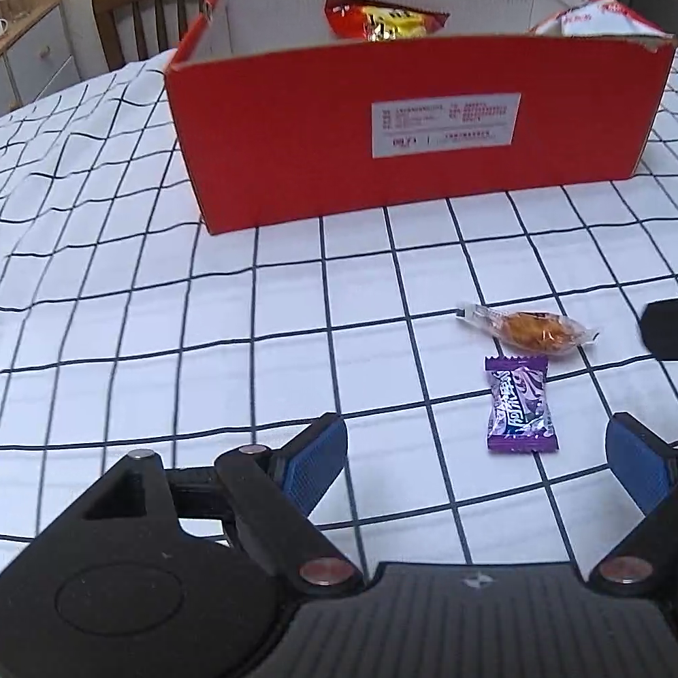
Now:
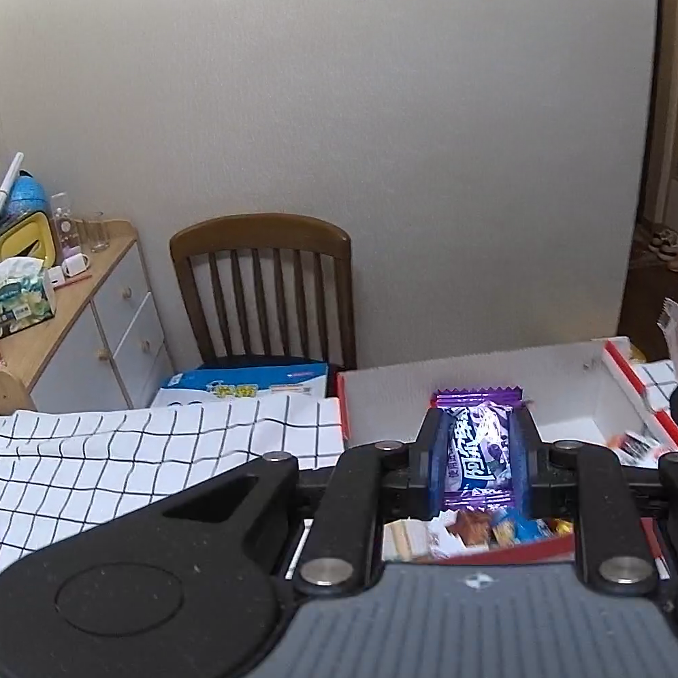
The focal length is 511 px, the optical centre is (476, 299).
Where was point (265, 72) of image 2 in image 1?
out of view
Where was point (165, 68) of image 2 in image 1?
out of view
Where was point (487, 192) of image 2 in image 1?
out of view
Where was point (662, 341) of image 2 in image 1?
hidden
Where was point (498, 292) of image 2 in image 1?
hidden
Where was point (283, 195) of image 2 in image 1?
out of view
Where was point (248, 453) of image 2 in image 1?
[122, 102]
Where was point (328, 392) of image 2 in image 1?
hidden
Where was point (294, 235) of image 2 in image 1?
out of view
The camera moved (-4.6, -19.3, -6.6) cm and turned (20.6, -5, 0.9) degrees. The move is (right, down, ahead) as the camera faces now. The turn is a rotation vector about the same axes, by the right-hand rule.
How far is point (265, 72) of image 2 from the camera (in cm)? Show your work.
Same point in image 1: out of view, so can't triangulate
Depth by eye ≈ 92.5 cm
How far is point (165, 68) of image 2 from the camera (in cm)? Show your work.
Same point in image 1: out of view, so can't triangulate
Depth by eye ≈ 84.8 cm
